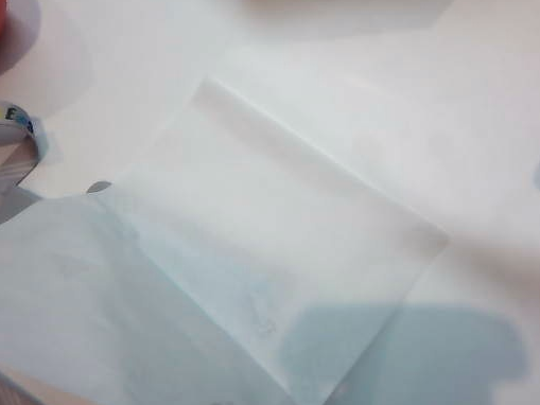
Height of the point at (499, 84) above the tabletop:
0.0 inches
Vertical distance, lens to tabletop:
8.1 inches
